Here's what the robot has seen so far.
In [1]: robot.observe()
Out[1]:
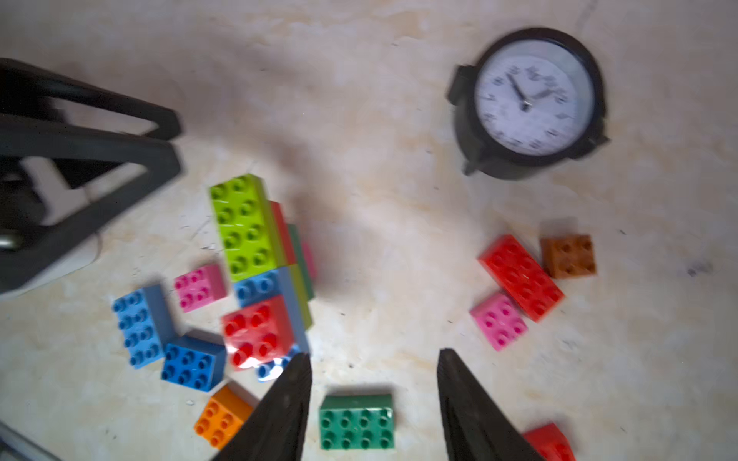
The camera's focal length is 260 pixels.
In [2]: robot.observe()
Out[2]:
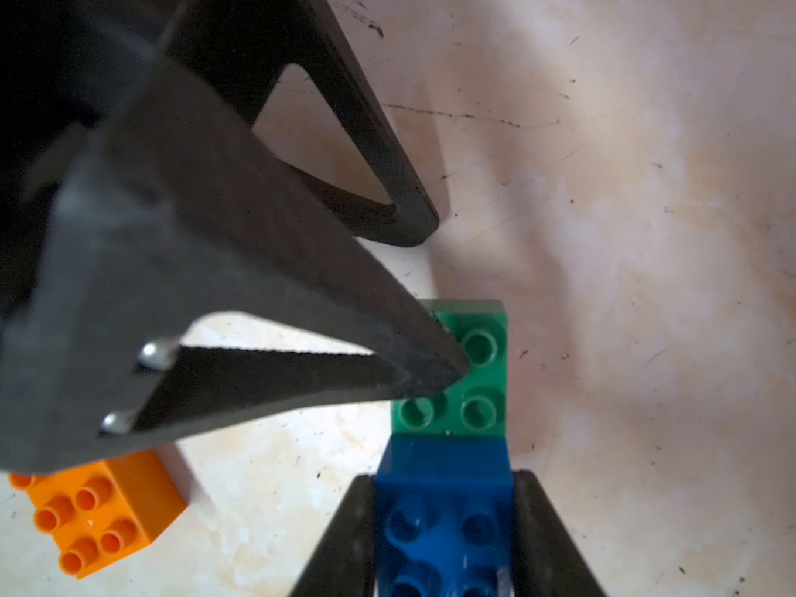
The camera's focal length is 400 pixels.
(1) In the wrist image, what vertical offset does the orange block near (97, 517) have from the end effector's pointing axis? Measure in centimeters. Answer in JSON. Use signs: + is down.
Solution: {"down_cm": 4.2}
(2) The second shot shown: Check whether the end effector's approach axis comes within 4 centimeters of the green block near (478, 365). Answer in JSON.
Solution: {"result": true}
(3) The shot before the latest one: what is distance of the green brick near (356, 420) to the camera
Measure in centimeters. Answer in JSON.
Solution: {"result_cm": 21.8}
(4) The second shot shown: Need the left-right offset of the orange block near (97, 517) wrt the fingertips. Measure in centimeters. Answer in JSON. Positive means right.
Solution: {"right_cm": -12.1}
